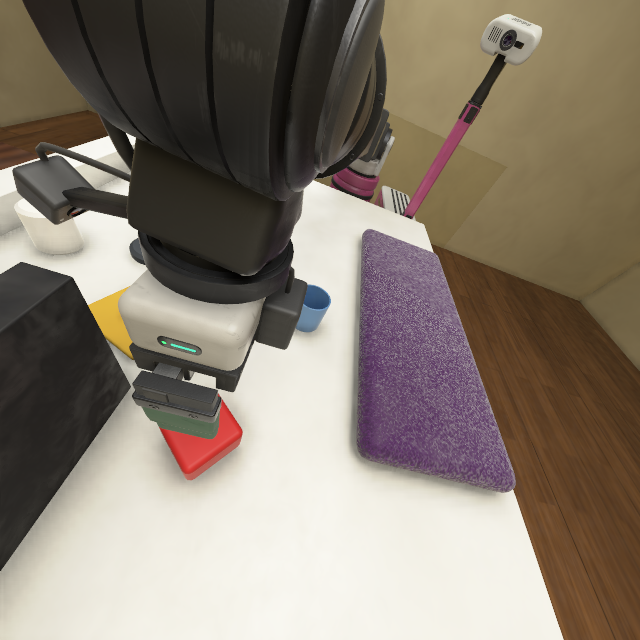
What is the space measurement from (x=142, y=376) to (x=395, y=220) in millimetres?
1113

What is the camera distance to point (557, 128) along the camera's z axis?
6.814ft

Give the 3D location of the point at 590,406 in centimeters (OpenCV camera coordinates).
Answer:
(204.8, 65.5, 190.6)

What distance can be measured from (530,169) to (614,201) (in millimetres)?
920

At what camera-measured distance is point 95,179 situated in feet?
1.948

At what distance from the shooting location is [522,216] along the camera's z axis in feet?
8.514

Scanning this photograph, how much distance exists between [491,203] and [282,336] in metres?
3.198

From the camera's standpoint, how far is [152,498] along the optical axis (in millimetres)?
294

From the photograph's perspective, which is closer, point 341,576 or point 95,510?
point 95,510

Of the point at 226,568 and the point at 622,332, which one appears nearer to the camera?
the point at 226,568

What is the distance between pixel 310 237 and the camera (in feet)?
2.510

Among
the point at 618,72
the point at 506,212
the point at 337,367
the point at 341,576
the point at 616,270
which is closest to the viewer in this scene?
the point at 341,576

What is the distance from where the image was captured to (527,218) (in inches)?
102.47

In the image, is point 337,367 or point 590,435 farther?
point 590,435

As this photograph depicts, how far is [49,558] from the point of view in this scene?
245 millimetres

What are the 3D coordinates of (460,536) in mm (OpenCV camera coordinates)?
(206, 318, 370)

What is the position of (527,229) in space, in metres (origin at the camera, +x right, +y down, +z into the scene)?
(2.210, -0.964, 2.681)

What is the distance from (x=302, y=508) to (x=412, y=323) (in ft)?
1.352

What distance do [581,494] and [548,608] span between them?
1.624 m

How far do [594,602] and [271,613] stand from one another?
169.1cm

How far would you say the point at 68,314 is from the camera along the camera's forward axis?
217 millimetres

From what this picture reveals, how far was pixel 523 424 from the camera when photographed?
5.172ft

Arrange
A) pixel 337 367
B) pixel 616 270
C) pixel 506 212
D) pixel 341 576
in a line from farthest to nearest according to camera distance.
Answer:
pixel 616 270
pixel 506 212
pixel 337 367
pixel 341 576
